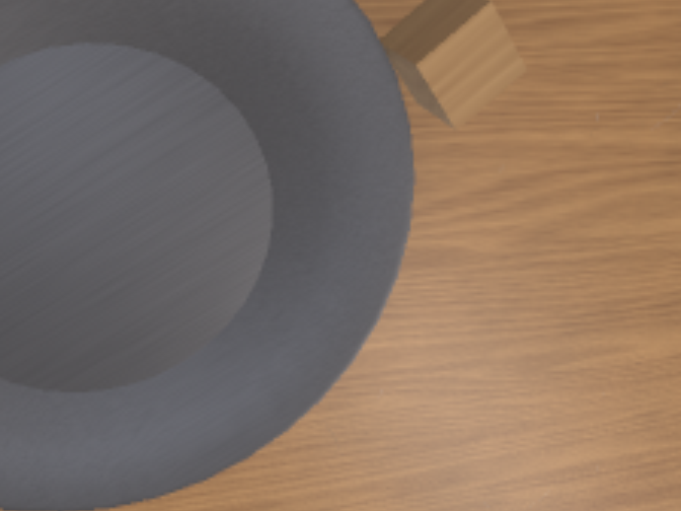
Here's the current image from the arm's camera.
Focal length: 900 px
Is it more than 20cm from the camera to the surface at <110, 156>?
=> yes
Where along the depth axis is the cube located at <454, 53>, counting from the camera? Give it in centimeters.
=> 32.9cm
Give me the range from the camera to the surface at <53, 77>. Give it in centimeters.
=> 30.3cm
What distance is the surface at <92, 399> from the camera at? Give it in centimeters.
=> 36.6cm
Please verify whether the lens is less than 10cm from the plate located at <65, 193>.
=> no
